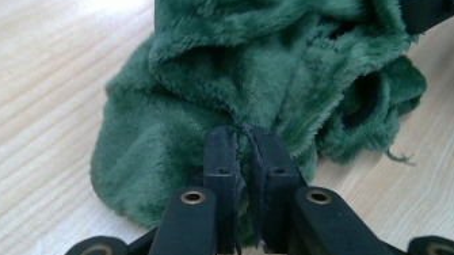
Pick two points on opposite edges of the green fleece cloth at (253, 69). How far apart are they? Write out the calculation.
Actual size ≈ 11.6 cm
Edges: (104, 114), (403, 25)
Apparent size = √((403 - 104)² + (114 - 25)²) = 312 px
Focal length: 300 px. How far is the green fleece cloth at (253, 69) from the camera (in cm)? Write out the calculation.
Depth = focal length · actual size / apparent size = 300 · 11.6 / 312 = 11.2 cm
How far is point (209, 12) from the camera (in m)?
0.09
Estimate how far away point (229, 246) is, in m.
0.08
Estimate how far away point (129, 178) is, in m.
0.10
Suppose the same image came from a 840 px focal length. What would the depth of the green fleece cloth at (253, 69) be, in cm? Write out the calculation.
Depth = focal length · actual size / apparent size = 840 · 11.6 / 312 = 31.2 cm
